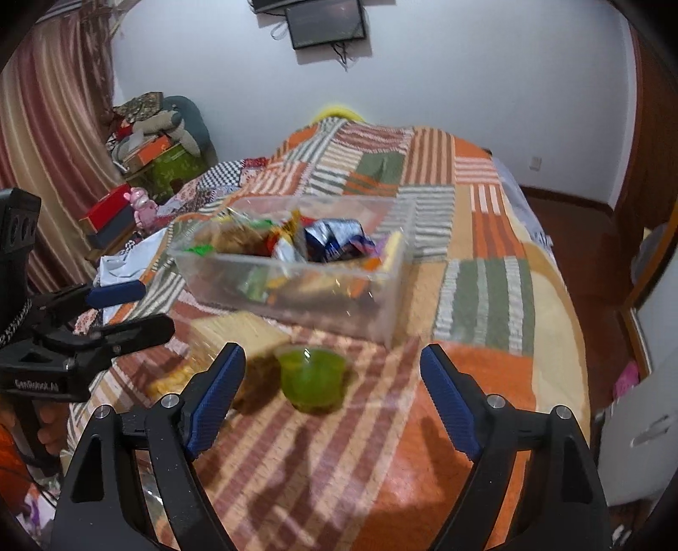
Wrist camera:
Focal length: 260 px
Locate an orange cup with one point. Not in this picture
Which sits further from the lens, the patchwork quilt at (483, 279) or point (445, 217)? Point (445, 217)
How far off is point (391, 424) from whoever took this picture? 166 millimetres
The green jelly cup closer than 300 millimetres to the lens? Answer yes or no. Yes
